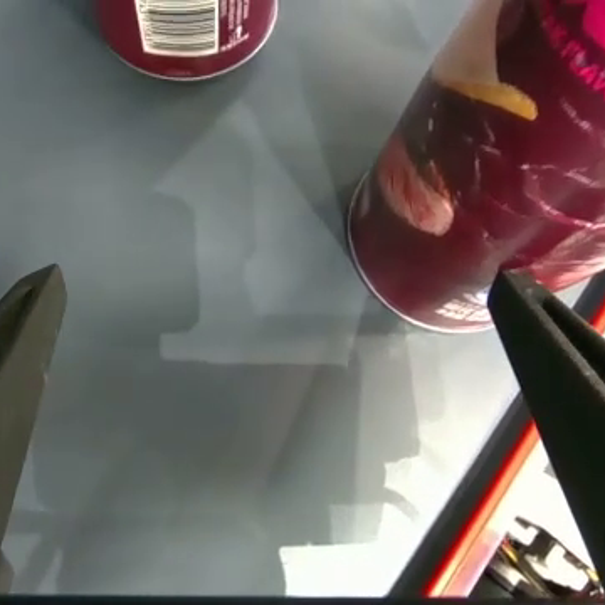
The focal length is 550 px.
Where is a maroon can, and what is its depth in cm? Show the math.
Pixel: (182, 39)
Opposite edges: (106, 40), (264, 40)
Span in pixels = 264 - 106 = 158 px
Actual span: about 5.1 cm
Depth = focal length * actual span / span in pixels = 550 * 5.1 / 158 = 17.8 cm
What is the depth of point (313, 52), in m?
0.196
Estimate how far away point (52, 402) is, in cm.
16.4
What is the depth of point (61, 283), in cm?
12.4
